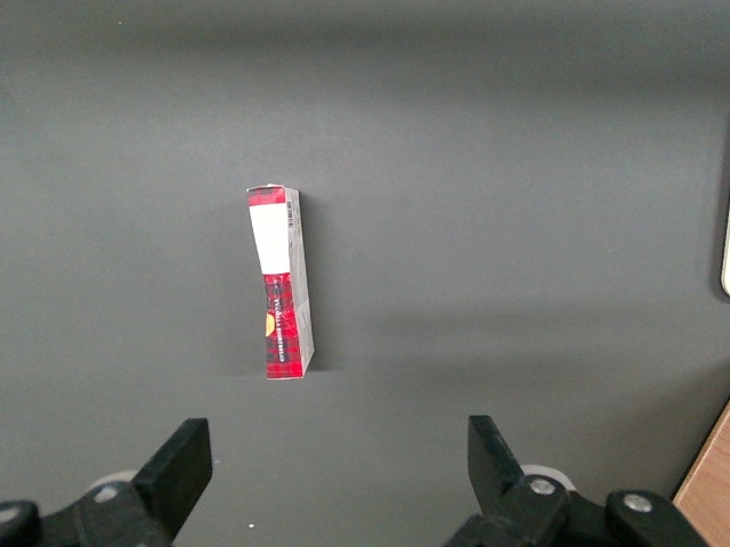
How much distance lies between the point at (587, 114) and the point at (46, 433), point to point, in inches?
30.7 in
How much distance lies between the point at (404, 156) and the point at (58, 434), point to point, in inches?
22.3 in
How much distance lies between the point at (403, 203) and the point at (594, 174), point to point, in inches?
9.0 in
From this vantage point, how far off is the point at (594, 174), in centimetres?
51.7 cm
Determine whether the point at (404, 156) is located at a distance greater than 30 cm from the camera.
yes
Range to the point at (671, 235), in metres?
0.532 m
